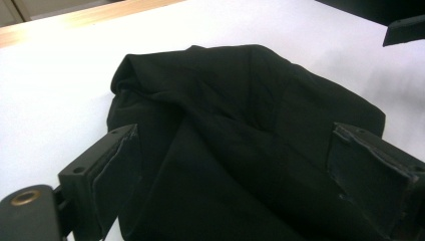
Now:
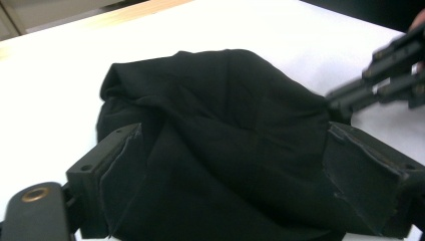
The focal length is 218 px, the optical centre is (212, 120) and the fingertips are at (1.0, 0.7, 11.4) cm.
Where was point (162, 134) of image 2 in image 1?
[180, 132]
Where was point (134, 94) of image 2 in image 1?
[150, 89]
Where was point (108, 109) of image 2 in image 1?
[120, 103]
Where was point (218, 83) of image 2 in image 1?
[239, 80]
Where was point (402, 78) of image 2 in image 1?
out of view
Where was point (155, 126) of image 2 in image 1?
[172, 123]
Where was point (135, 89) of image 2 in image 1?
[151, 83]
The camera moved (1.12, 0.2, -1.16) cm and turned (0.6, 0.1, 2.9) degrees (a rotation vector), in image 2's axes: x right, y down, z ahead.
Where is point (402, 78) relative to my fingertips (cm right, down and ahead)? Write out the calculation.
Same point in image 1: out of view, so can't triangulate
Depth ≈ 18.9 cm
Right of the camera = (x - centre x) · depth / focal length = (402 - 212) · 18.9 / 218 = 16.5 cm
Down from the camera = (y - centre y) · depth / focal length = (78 - 120) · 18.9 / 218 = -3.6 cm
From the fingertips = (right, down, depth) - fingertips = (16.5, -3.6, 18.9) - (1.0, 0.7, 11.4) = (15.5, -4.3, 7.5) cm
Between the fingers? no
